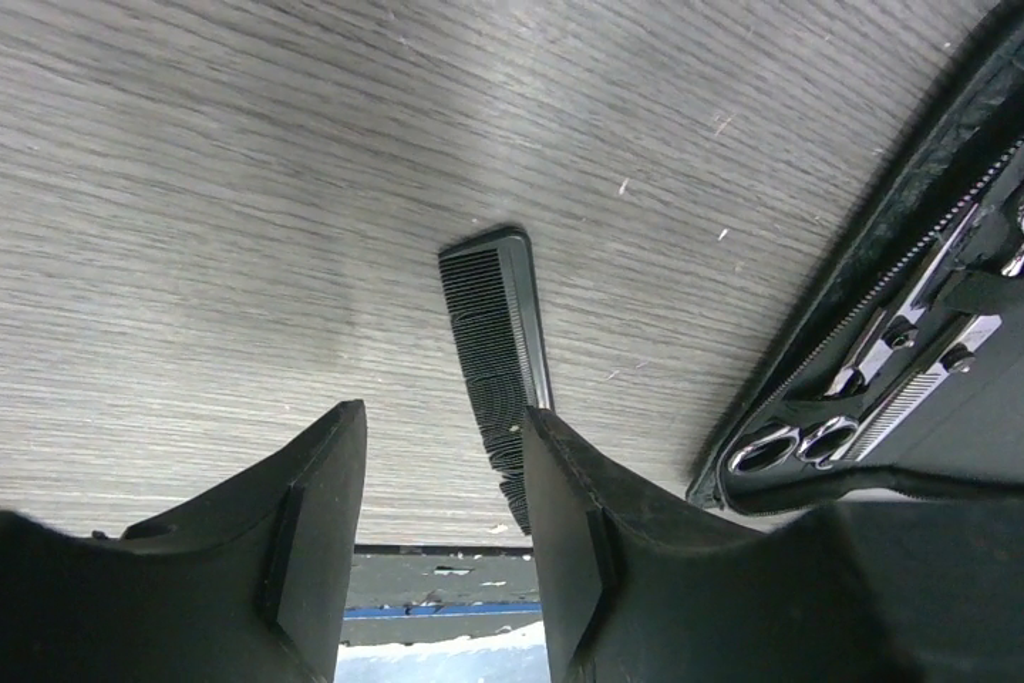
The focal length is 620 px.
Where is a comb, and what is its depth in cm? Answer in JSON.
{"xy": [498, 347], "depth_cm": 16.5}
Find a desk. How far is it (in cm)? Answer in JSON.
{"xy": [135, 214], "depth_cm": 11.5}
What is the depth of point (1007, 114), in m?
0.126
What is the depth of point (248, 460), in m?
0.183
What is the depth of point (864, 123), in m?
0.132
